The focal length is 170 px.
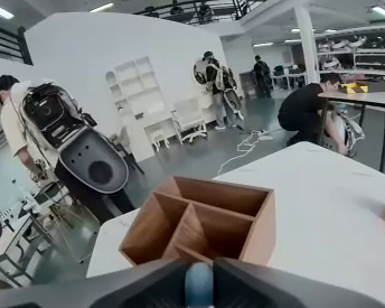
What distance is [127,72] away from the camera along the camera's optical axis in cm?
322.3

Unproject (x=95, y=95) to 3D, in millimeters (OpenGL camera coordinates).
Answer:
(-1906, 1185, -3101)

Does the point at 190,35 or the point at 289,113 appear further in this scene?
the point at 190,35

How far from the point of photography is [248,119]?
3.75 meters

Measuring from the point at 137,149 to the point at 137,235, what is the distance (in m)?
3.43

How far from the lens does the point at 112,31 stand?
9.689ft

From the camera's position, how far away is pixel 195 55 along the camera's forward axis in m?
3.62

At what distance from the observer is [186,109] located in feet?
10.58

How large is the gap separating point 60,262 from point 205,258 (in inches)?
92.20

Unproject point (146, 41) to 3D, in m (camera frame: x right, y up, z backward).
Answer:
(-0.949, 2.340, -3.227)

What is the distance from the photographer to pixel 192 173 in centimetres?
226.0

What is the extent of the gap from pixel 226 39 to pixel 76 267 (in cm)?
667.7

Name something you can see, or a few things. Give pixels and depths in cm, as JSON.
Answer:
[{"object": "box", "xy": [200, 221], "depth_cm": 22.9}]

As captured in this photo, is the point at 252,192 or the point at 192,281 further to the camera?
the point at 252,192

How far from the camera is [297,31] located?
4.54 m

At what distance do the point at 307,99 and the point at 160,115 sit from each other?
2768 mm

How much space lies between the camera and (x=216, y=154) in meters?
2.53

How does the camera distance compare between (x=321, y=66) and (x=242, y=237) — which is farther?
(x=321, y=66)
